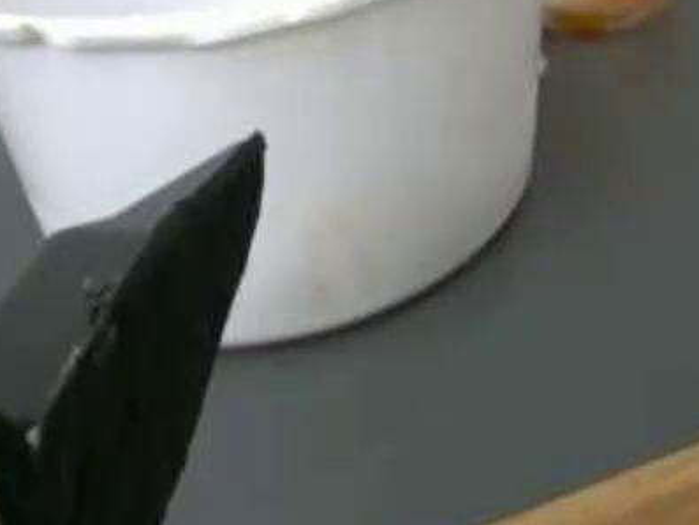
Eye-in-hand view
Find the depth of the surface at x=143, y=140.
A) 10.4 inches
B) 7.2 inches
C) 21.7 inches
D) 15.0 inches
A) 10.4 inches
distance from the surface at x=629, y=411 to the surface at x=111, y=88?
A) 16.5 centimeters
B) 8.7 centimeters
A) 16.5 centimeters
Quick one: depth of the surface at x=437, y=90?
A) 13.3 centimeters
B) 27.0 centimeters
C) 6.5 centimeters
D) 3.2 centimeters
B) 27.0 centimeters
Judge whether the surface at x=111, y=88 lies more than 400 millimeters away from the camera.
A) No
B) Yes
A) No
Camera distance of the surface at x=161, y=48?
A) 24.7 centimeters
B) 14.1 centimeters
A) 24.7 centimeters
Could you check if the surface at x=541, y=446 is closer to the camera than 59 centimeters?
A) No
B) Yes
B) Yes
